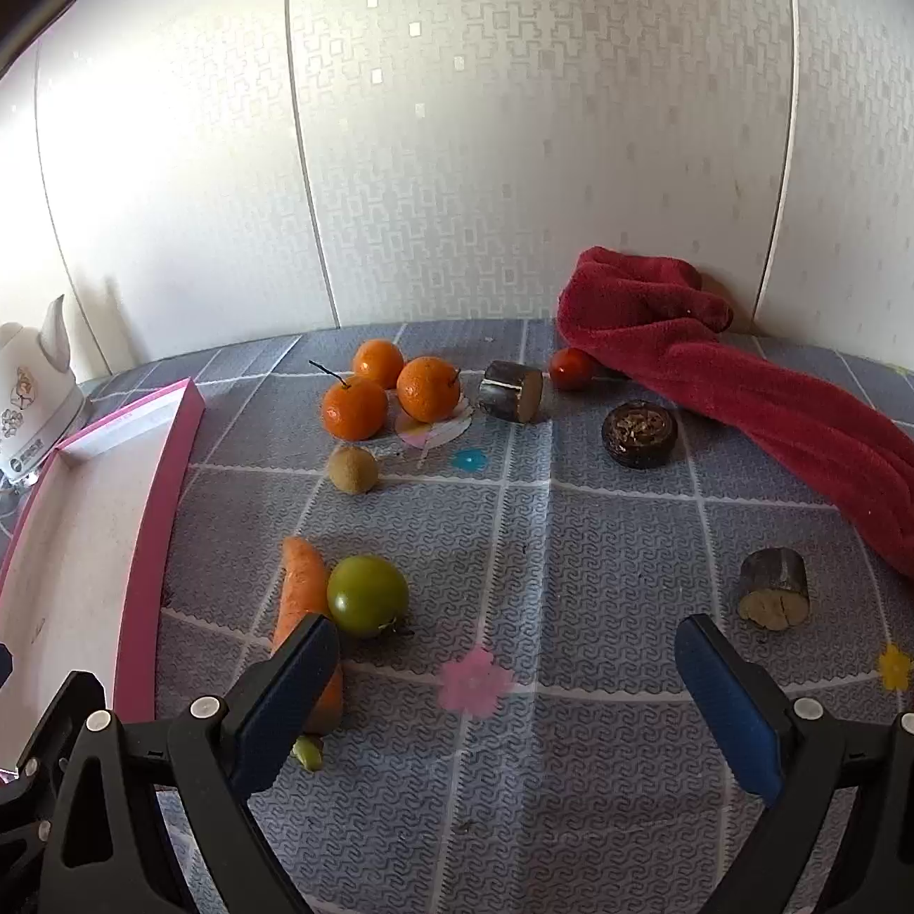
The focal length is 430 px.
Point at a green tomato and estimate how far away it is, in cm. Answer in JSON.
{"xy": [368, 591], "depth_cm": 15.6}
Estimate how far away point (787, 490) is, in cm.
21.7
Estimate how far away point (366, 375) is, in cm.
27.4
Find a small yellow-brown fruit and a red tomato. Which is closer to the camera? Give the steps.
Small yellow-brown fruit: at (352, 467), depth ≈ 21.2 cm
Red tomato: at (571, 366), depth ≈ 26.7 cm
Comparison: 21.2 < 26.7
Answer: small yellow-brown fruit
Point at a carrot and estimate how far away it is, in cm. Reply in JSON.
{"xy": [305, 572], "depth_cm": 17.2}
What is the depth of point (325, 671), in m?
0.10
